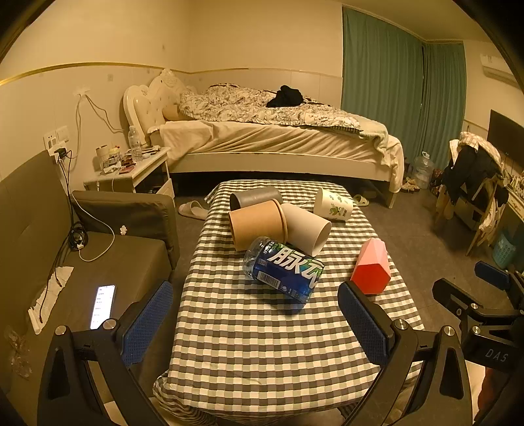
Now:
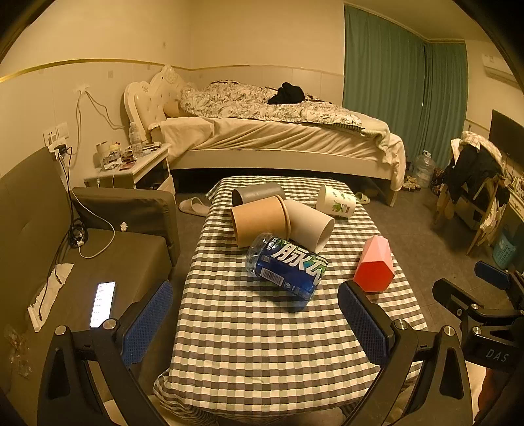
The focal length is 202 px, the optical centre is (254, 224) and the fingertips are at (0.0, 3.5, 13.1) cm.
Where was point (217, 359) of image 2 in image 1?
[215, 361]
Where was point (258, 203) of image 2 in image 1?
[255, 207]
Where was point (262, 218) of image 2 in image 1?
[259, 222]
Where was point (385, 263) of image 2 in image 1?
[381, 266]
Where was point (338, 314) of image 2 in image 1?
[335, 317]
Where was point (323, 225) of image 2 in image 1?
[319, 229]
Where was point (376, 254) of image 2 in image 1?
[372, 256]
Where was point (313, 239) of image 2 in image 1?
[310, 243]
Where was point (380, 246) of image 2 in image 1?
[377, 249]
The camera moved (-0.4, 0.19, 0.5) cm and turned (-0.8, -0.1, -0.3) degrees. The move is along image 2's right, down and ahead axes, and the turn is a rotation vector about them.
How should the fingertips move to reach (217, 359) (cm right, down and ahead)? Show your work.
Match in image 1: (215, 361)
Lens distortion: too large to triangulate
Depth ≈ 20.2 cm
Right of the camera ≈ -4.4 cm
Down from the camera ≈ 16.4 cm
Offset = (right, down, depth) - fingertips = (-4.4, 16.4, 20.2) - (0.0, 3.5, 13.1) = (-4.4, 12.9, 7.1) cm
Is that point where the fingertips would close? no
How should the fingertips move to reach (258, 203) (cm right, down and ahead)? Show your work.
Match in image 1: (255, 207)
Lens distortion: small
With the camera's turn undone = (255, 207) rotated by (0.8, 0.1, 0.3) degrees = (255, 204)
Shift in x = 255 - 258 = -3 px, too small to triangulate
Depth ≈ 33.6 cm
Right of the camera = (x - centre x) · depth / focal length = (258 - 254) · 33.6 / 202 = 0.7 cm
Down from the camera = (y - centre y) · depth / focal length = (203 - 224) · 33.6 / 202 = -3.5 cm
Offset = (right, down, depth) - fingertips = (0.7, -3.5, 33.6) - (0.0, 3.5, 13.1) = (0.7, -7.0, 20.5) cm
Is that point where the fingertips would close? no
